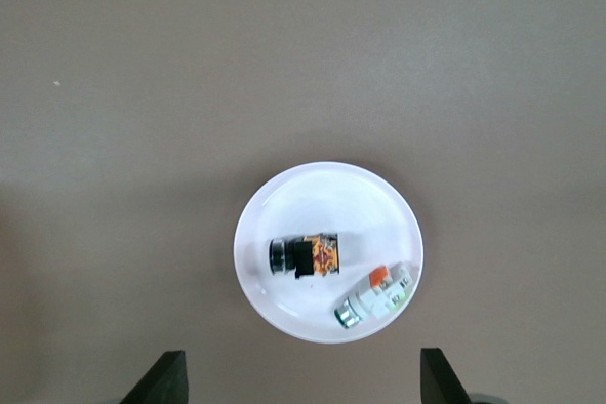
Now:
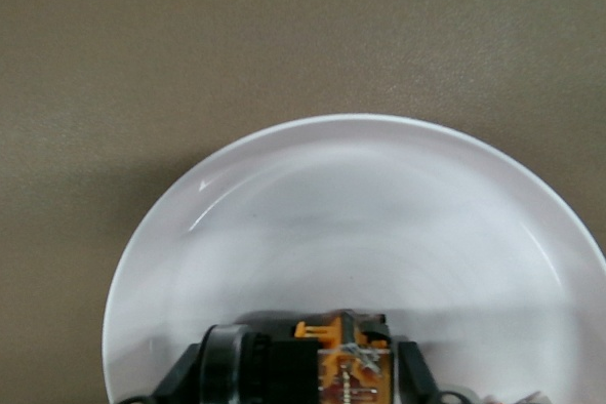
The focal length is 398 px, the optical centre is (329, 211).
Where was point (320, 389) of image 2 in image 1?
[313, 257]
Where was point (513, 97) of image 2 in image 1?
[379, 149]
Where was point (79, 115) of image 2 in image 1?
[217, 163]
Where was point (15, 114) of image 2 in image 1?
[192, 164]
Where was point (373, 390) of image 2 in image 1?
[331, 256]
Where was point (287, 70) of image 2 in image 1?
[296, 143]
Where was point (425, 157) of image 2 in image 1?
[347, 173]
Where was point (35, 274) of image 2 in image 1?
[198, 226]
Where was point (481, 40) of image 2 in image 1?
[366, 129]
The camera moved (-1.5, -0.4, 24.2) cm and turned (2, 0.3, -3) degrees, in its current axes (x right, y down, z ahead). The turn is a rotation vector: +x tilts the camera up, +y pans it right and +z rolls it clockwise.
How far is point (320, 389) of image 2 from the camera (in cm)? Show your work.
Same point in image 1: (313, 257)
Lens distortion: small
Without the rotation = (313, 257) rotated by (-2, -0.3, 3) degrees = (308, 270)
Disparity in y = 270 - 389 = -119 px
Pixels from centre = 270 - 211 = 59 px
Depth = (focal length * move down - pixels from centre * move ahead) / disparity = (398 * (-0.4) - 59 * 24.2) / (-119) = (-159.2 - 1427.8) / (-119) = -1587 / (-119) = 13.3 cm
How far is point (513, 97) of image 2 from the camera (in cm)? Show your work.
Same point in image 1: (379, 149)
Lens distortion: small
Without the rotation = (379, 149) rotated by (-2, -0.3, 3) degrees = (379, 166)
Disparity in x = 379 - 513 = -134 px
Pixels from centre = 379 - 329 = 50 px
Depth = (focal length * move right - pixels from centre * move ahead) / disparity = (398 * (-1.5) - 50 * 24.2) / (-134) = (-597 - 1210) / (-134) = -1807 / (-134) = 13.5 cm
